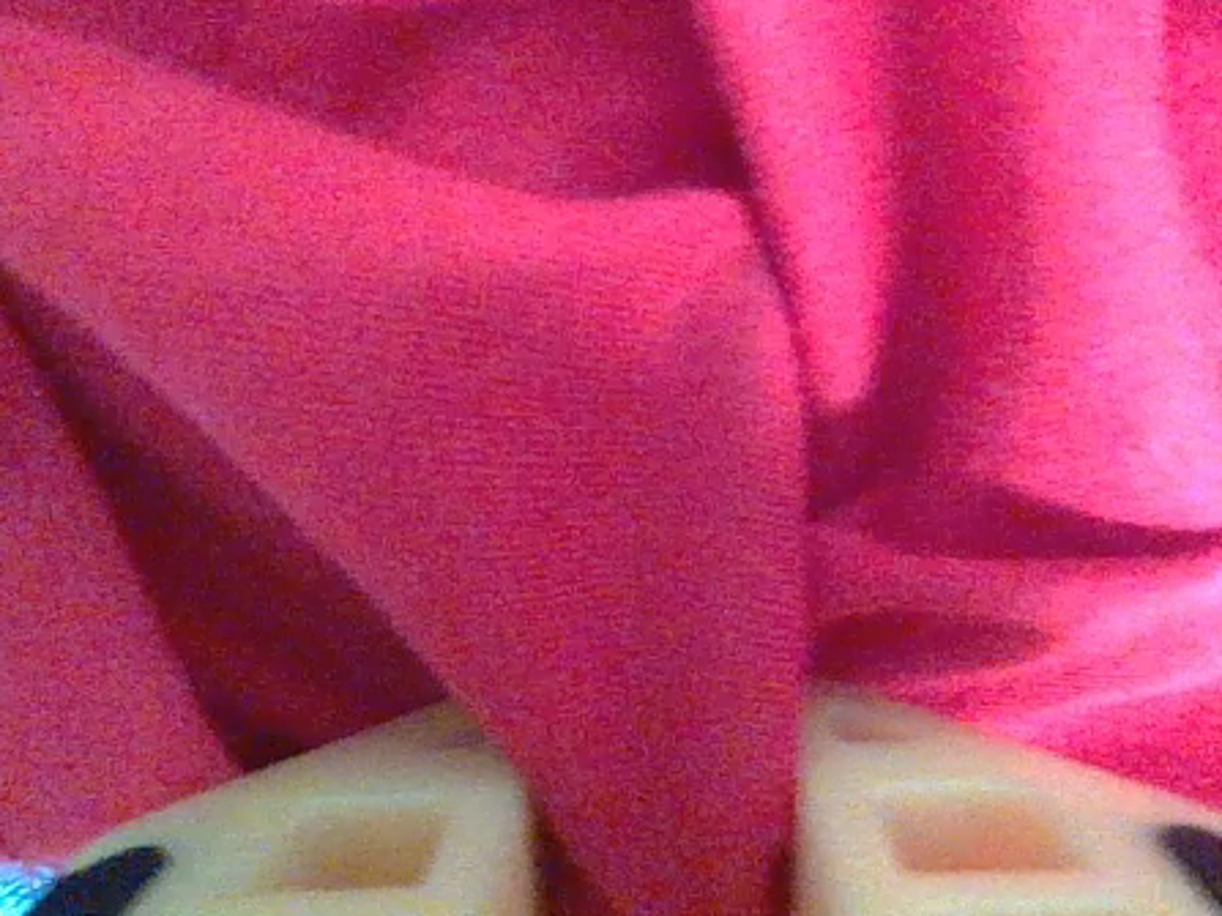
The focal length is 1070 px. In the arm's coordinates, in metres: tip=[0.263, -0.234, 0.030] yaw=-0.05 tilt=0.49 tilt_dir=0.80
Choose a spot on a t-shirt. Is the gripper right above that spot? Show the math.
T-shirt: at (580, 362)
Where the gripper would land: (661, 722)
Gap right in the image ≈ -0.011 m
Gap up in the image ≈ 0.034 m
Image right, in the arm's axes = (cos(yaw), sin(yaw)) = (cos(-0.05), sin(-0.05)) = (0.999, -0.050)
Image up, in the arm's axes = (-sin(yaw), cos(yaw)) = (0.050, 0.999)
Move = gap right · image right + gap up · image up = -0.011 · (0.999, -0.050) + 0.034 · (0.050, 0.999) = (-0.009, 0.035) m
Goal = tip + move = (0.263, -0.234) + (-0.009, 0.035) = (0.254, -0.199) m
Distance to move = √((-0.009)² + 0.035²) = 0.036 m
Lined up (within 0.02 m)? 0.036 ≥ 0.02, so no
